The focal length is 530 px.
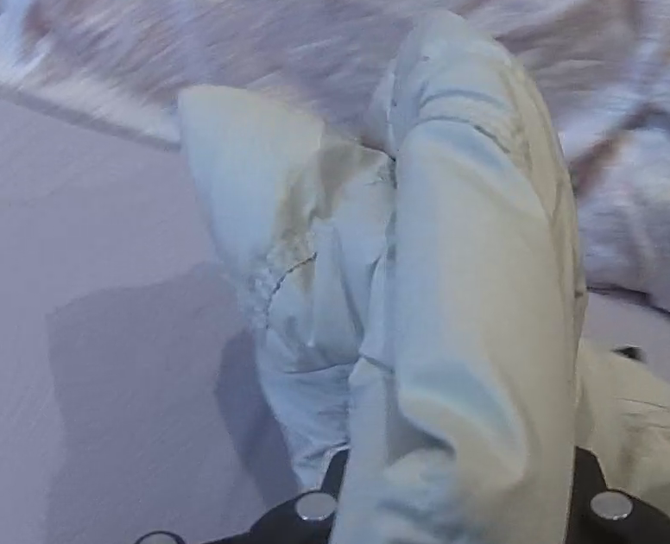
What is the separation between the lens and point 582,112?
16.34 inches

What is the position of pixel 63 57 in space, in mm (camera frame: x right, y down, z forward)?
(-253, -184, 402)

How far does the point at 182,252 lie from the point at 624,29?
41.1cm

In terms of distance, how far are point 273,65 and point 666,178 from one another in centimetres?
36.5

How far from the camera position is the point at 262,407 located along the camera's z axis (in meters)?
0.314

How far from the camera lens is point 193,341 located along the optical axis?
0.325 meters

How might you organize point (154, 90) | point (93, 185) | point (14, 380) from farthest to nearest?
point (154, 90) > point (93, 185) > point (14, 380)

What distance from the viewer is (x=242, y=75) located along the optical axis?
402mm

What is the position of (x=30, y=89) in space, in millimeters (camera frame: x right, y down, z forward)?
(-278, -154, 392)

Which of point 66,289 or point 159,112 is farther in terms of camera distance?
point 159,112

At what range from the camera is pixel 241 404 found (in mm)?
310

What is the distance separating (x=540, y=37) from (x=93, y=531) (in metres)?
0.460

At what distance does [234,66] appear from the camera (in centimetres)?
39.8

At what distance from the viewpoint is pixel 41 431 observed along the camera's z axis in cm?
25.6

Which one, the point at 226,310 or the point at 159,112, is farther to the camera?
the point at 159,112

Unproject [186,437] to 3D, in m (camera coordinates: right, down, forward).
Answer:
(-0.089, 0.092, 0.286)

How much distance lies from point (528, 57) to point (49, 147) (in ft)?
1.295

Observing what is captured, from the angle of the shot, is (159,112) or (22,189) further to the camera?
(159,112)

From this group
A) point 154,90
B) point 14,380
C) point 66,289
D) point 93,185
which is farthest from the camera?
point 154,90

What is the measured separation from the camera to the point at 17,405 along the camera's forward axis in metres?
0.259

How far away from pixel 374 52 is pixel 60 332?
294 mm

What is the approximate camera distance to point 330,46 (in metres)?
0.382

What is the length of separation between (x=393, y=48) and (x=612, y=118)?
0.209 meters
